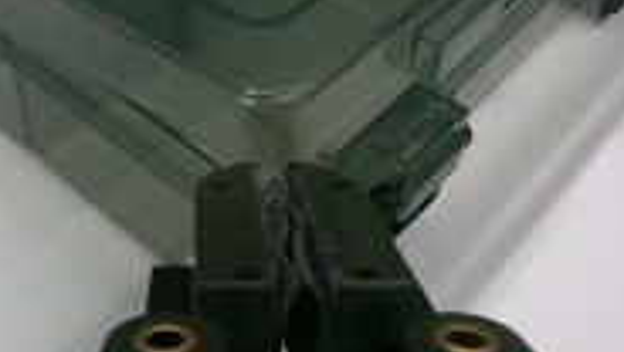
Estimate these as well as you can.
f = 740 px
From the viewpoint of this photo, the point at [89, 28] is 11.2 cm away.
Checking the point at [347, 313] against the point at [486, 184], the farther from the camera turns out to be the point at [486, 184].
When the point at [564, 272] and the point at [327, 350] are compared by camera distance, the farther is the point at [564, 272].
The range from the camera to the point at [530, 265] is 16.4 cm.
